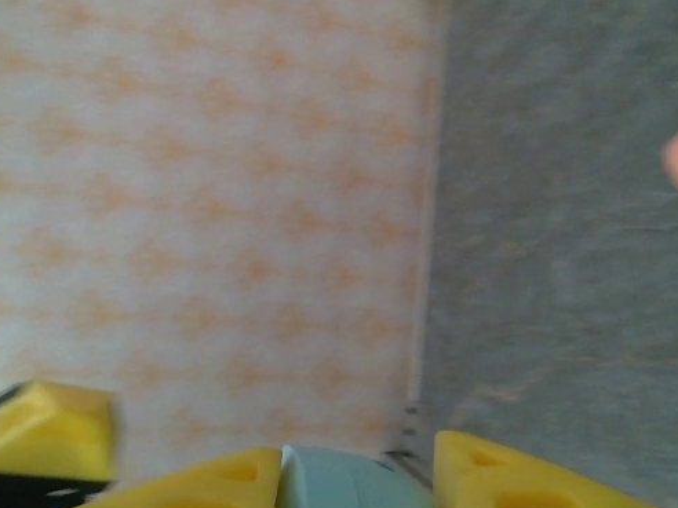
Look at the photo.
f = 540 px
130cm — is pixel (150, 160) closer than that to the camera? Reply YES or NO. YES
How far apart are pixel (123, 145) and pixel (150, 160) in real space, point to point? 3.6cm
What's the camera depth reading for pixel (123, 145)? 67.4cm
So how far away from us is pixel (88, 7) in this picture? 66.1cm
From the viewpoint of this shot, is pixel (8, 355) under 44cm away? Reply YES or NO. NO
